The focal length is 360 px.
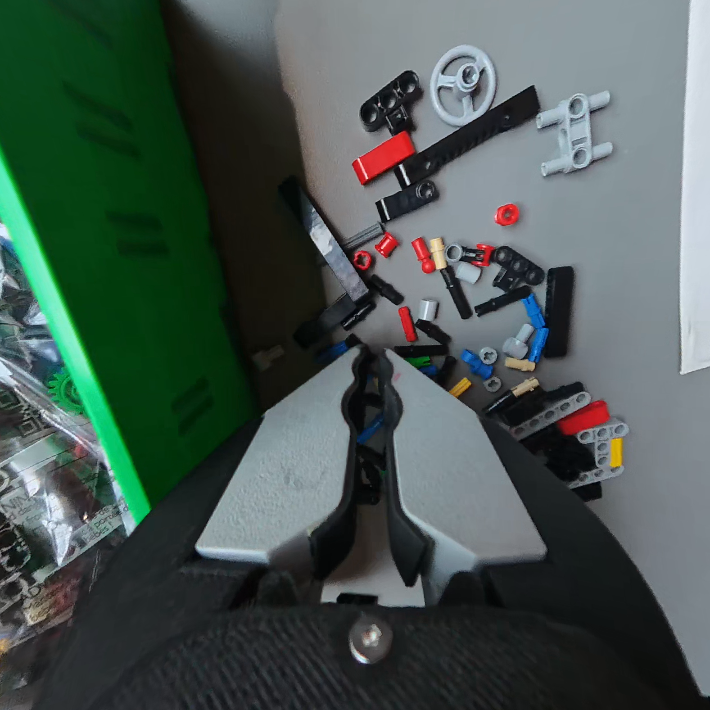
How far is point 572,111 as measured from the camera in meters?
0.14

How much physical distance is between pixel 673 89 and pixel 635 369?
109 mm

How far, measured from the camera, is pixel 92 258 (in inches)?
2.92

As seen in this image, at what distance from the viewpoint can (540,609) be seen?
0.169 ft

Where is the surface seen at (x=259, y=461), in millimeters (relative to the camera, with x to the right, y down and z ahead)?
(-21, 25, 82)

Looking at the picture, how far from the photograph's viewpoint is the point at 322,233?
5.77 inches

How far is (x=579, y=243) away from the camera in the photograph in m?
0.15

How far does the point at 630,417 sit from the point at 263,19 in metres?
0.23

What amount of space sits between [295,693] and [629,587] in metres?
0.05

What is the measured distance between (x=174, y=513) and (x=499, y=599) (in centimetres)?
6.2

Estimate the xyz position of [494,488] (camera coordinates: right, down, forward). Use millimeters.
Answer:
(30, 29, 72)

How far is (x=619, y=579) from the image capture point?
5.5cm

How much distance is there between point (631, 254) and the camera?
0.15 m

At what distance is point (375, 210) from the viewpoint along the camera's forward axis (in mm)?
153

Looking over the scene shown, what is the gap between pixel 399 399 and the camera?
0.332 ft

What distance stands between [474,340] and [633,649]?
0.13 m

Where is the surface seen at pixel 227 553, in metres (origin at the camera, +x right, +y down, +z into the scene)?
(-0.022, 0.036, 0.063)

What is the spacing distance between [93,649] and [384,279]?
14.1 cm
